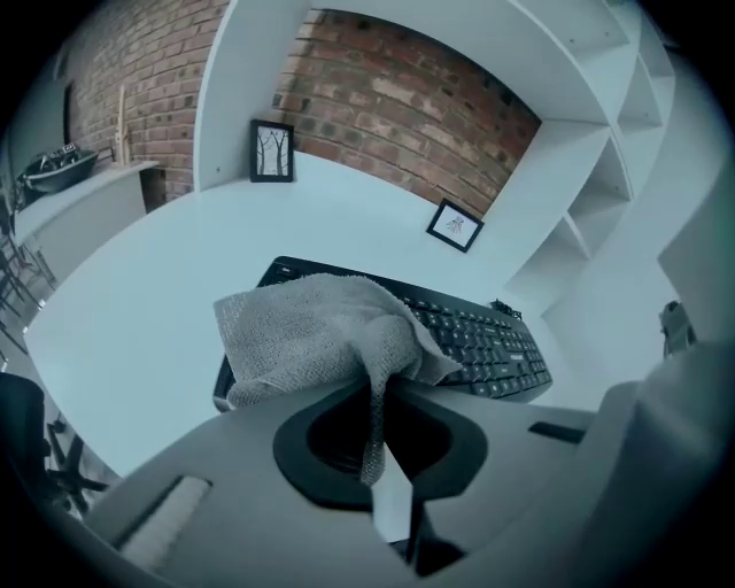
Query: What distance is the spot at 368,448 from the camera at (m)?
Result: 0.088 m.
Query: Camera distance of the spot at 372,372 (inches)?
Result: 3.7 in.
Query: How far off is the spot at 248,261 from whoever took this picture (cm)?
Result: 17.1 cm.
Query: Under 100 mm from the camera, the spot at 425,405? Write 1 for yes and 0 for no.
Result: 1
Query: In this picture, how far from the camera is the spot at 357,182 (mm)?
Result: 431 mm.
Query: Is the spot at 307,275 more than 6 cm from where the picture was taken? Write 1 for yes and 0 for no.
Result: 1
